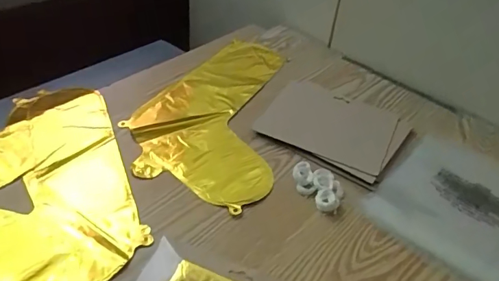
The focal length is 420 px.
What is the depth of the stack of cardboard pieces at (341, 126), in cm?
66.1
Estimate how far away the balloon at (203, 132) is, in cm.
68.6
